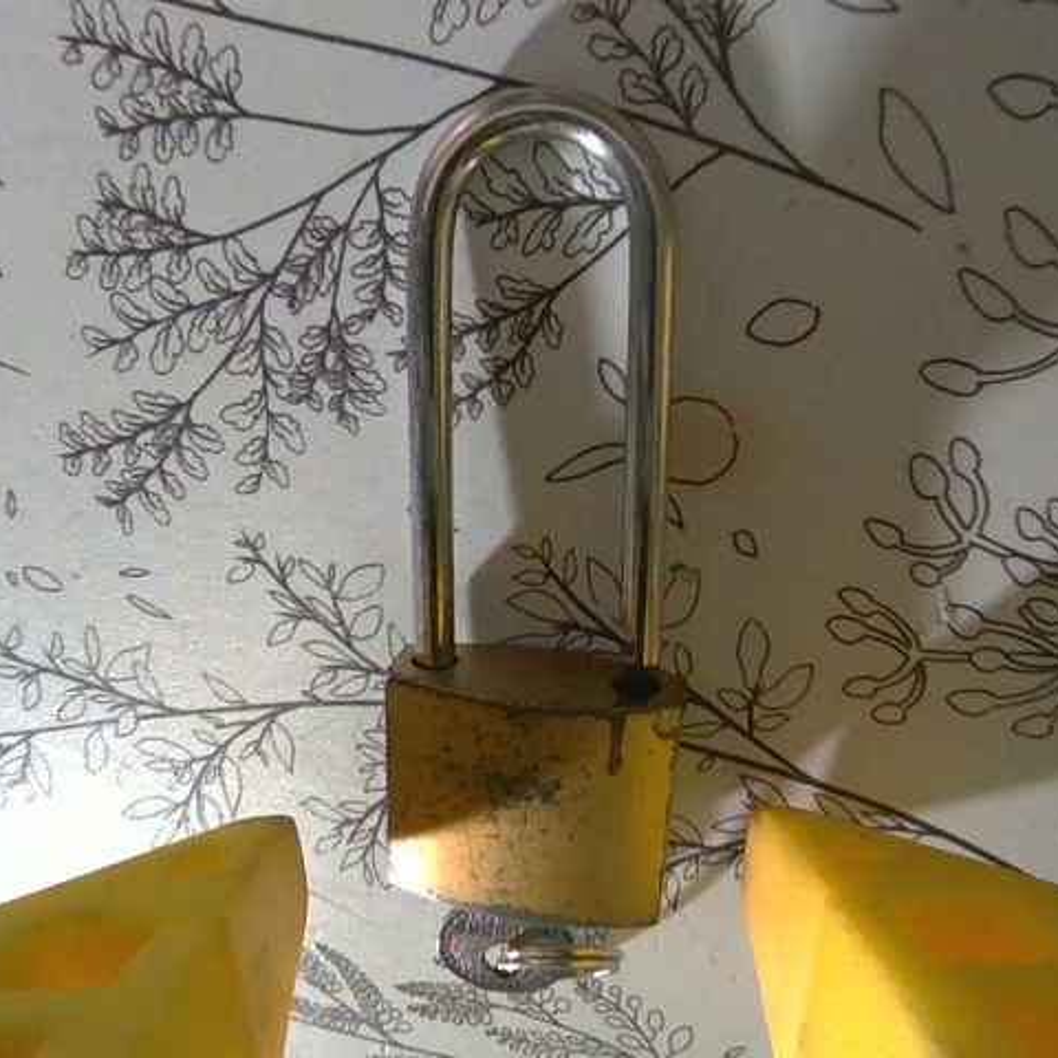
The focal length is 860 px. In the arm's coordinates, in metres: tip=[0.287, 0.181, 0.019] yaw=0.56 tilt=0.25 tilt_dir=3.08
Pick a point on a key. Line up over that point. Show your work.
Key: at (490, 953)
Going straight down, the gripper lands at: (524, 856)
Error right in the image ≈ -0.007 m
Error up in the image ≈ -0.022 m
Image right, in the arm's axes = (cos(yaw), sin(yaw)) = (cos(0.56), sin(0.56)) = (0.847, 0.531)
Image up, in the arm's axes = (-sin(yaw), cos(yaw)) = (-0.531, 0.847)
Move = error right × image right + error up × image up = -0.007 × (0.847, 0.531) + (-0.022) × (-0.531, 0.847) = (0.006, -0.022) m
New position = tip + move = (0.287, 0.181) + (0.006, -0.022) = (0.293, 0.159) m
Distance to move = √(0.006² + (-0.022)²) = 0.023 m
Lined up before the move (within 0.02 m)? 0.023 ≥ 0.02, so no
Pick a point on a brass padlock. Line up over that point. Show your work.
Brass padlock: at (534, 776)
Going straight down, the gripper lands at: (524, 856)
Error right in the image ≈ 0.001 m
Error up in the image ≈ 0.013 m
Image right, in the arm's axes = (cos(yaw), sin(yaw)) = (cos(0.56), sin(0.56)) = (0.847, 0.531)
Image up, in the arm's axes = (-sin(yaw), cos(yaw)) = (-0.531, 0.847)
Move = error right × image right + error up × image up = 0.001 × (0.847, 0.531) + 0.013 × (-0.531, 0.847) = (-0.006, 0.012) m
New position = tip + move = (0.287, 0.181) + (-0.006, 0.012) = (0.281, 0.193) m
Distance to move = √((-0.006)² + 0.012²) = 0.013 m
Lined up before the move (within 0.02 m)? 0.013 < 0.02, so yes
